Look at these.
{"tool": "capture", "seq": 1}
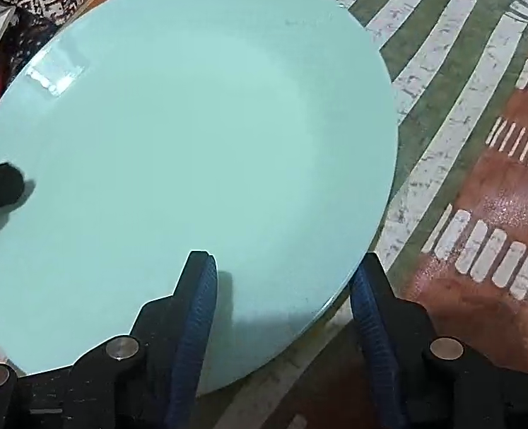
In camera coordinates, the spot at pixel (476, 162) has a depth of 5 inches.
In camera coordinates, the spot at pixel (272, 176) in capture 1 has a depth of 5 inches.
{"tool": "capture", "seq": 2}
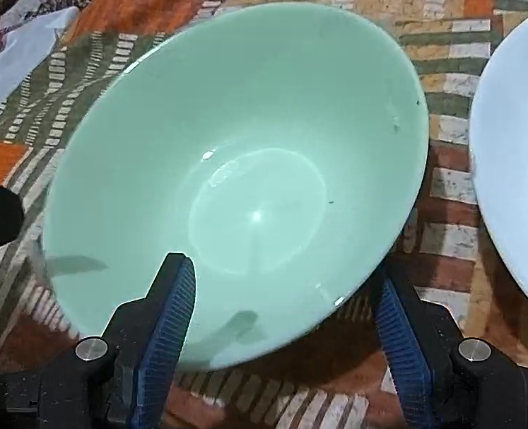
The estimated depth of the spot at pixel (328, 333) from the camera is 5 inches.
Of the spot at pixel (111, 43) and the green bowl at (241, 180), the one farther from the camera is the spot at pixel (111, 43).
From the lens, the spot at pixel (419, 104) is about 5 inches away.
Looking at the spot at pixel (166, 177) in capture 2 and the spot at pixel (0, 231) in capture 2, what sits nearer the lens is the spot at pixel (0, 231) in capture 2.
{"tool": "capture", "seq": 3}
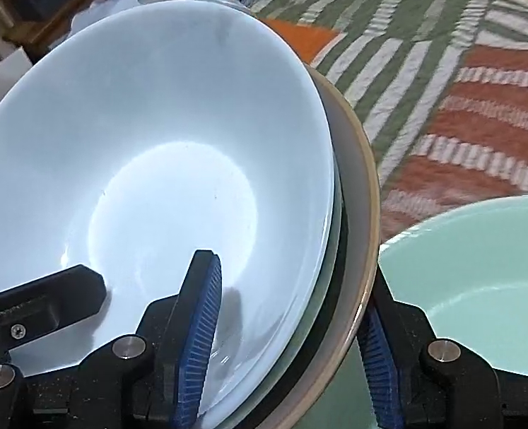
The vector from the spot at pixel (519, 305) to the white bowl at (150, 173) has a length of 6 inches.
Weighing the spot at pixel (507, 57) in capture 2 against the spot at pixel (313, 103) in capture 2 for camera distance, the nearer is the spot at pixel (507, 57) in capture 2.
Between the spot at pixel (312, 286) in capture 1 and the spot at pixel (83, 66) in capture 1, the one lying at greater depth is the spot at pixel (83, 66) in capture 1.
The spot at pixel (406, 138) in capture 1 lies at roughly 5 inches from the camera.
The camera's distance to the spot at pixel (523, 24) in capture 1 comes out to 5 inches.
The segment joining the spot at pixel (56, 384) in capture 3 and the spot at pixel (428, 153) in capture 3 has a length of 8 inches.
